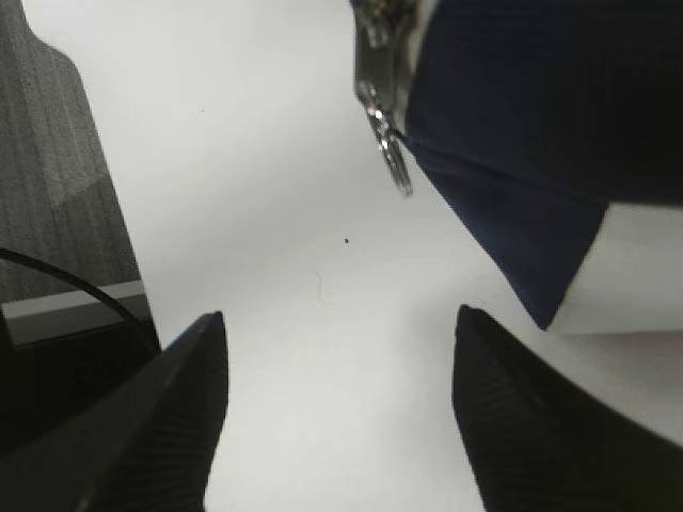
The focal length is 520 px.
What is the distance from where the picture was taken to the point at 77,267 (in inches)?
48.43

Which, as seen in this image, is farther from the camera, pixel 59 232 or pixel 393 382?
pixel 59 232

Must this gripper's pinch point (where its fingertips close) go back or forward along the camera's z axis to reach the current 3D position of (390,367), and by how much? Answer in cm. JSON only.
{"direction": "forward", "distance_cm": 10.0}

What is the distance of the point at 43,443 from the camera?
0.070m

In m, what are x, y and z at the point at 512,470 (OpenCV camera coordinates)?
(0.027, 0.038, 0.086)

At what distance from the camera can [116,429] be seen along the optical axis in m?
0.074

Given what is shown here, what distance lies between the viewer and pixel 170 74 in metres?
0.297

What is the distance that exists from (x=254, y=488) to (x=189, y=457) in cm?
15.0

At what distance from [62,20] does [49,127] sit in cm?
119.3

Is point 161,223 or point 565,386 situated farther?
point 161,223

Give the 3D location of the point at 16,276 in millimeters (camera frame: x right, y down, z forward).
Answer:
(-792, 98, 1277)

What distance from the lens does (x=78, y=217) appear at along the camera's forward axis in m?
1.263

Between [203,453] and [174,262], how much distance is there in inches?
6.95

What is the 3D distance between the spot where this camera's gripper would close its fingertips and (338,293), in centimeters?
11.5

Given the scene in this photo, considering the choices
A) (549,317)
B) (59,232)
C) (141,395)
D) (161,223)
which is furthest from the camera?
(59,232)

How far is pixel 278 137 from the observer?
265 millimetres

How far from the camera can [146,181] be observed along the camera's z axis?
11.16 inches

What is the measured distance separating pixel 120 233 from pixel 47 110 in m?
0.442

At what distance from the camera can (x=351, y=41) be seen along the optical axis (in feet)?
0.868

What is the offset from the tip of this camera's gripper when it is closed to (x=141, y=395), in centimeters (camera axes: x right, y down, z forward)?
(-3.1, 0.0, -3.8)

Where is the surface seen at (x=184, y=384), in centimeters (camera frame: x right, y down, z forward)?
(-2.7, 2.5, 9.0)

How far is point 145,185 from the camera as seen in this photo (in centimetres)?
28.3

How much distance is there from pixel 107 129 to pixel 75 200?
3.631ft

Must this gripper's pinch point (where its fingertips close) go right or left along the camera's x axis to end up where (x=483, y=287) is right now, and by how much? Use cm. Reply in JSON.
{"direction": "right", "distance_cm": 5.9}

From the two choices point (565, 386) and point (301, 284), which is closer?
point (565, 386)

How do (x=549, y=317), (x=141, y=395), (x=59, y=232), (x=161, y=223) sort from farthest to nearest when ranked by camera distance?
(x=59, y=232) → (x=161, y=223) → (x=549, y=317) → (x=141, y=395)
